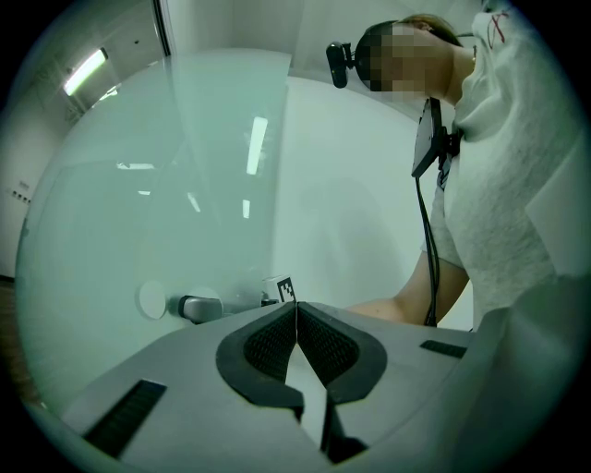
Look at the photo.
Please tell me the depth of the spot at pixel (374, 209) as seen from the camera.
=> About 44.8 cm.
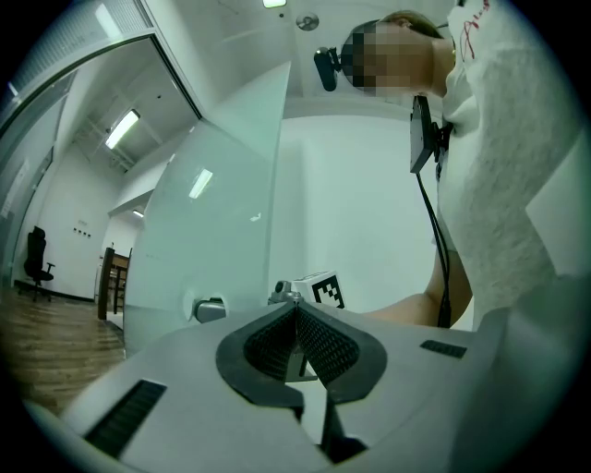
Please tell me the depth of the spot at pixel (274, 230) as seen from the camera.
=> About 75.3 cm.
